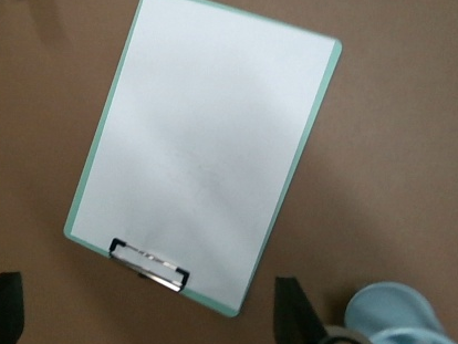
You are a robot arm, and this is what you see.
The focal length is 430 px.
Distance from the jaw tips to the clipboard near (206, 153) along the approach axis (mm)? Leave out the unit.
300
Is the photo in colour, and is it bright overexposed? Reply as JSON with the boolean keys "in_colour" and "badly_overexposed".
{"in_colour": true, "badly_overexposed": false}
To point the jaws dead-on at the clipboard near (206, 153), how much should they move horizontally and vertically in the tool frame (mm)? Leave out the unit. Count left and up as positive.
(-41, +0)
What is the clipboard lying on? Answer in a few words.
a plain brown surface
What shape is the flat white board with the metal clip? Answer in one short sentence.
It is a rectangle with rounded corners.
